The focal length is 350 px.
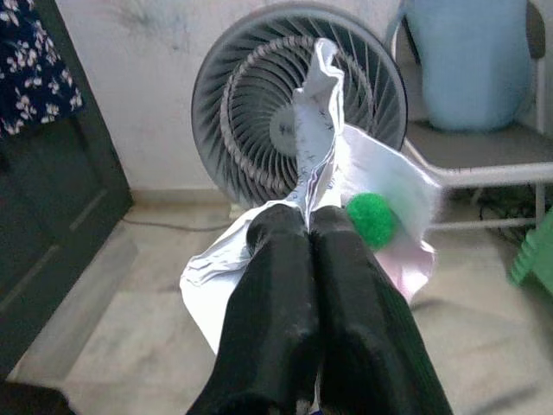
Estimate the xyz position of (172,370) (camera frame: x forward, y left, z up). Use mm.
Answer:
(886, 260, -417)

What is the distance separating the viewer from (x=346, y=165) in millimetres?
125

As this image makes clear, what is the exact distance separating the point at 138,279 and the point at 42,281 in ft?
0.865

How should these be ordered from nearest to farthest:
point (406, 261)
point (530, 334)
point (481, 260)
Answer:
point (406, 261) → point (530, 334) → point (481, 260)

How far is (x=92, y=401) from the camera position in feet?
2.765

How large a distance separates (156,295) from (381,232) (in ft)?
3.557

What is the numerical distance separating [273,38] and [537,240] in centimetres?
88.8

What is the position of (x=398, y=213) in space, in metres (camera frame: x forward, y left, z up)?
(0.117, -0.041, -0.003)

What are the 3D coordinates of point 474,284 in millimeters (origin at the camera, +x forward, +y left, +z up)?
(991, -564, -226)

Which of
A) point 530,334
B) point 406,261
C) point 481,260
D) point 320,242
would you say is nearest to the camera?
point 320,242

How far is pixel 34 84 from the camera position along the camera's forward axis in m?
0.923

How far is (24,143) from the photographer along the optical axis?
0.995 metres

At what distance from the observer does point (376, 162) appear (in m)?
0.120

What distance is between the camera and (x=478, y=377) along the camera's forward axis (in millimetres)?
808

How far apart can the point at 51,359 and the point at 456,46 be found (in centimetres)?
133.9

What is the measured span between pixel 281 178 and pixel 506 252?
0.958 meters

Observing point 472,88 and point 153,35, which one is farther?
point 153,35

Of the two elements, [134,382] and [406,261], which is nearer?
[406,261]

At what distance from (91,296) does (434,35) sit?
1.241 metres

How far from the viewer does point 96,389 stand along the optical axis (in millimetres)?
864

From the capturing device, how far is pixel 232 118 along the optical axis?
427 mm

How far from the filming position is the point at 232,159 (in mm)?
453

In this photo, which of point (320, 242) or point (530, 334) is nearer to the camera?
point (320, 242)
